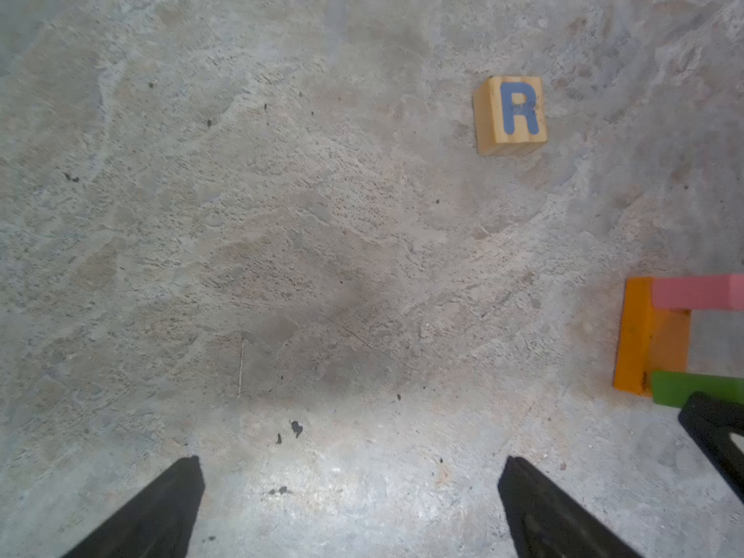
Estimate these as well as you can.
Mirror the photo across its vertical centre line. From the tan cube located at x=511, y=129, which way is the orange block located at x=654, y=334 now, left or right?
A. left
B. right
A
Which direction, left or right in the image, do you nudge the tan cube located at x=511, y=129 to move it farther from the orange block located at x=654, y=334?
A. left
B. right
A
